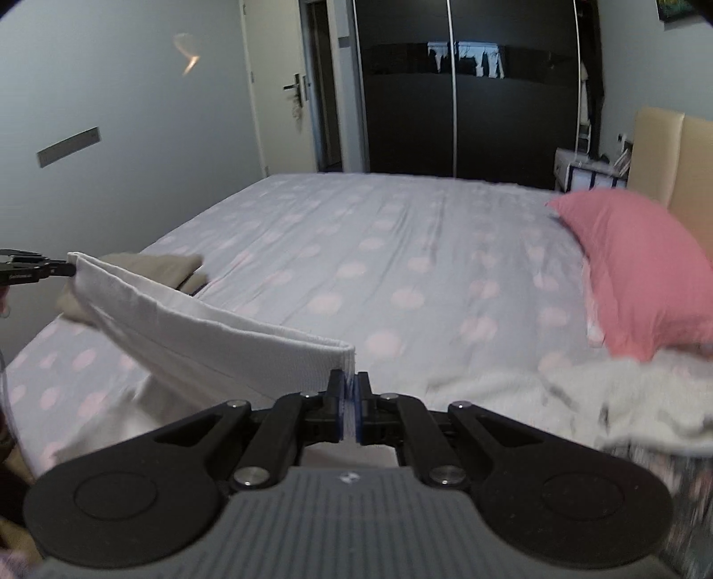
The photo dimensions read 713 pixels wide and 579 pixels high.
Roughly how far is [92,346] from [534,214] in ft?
4.964

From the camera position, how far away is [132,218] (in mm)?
1795

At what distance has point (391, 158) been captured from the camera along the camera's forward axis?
93.10 inches

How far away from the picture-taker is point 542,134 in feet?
5.789

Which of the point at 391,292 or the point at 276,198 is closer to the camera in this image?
the point at 391,292

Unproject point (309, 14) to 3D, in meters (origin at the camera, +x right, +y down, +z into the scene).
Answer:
(-0.280, -2.109, 1.799)

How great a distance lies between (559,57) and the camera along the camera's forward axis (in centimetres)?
141.0

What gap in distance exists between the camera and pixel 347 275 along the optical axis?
33.44 inches

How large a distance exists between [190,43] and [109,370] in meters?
2.360

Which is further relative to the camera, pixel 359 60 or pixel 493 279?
pixel 359 60

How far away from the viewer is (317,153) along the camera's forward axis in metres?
2.305

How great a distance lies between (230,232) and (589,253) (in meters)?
1.213

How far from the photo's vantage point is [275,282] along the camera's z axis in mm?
855

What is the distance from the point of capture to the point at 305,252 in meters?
0.975

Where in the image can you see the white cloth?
[200,329]

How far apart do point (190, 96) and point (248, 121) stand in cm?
63.9

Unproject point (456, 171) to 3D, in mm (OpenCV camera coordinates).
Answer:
(799, -910, 2203)
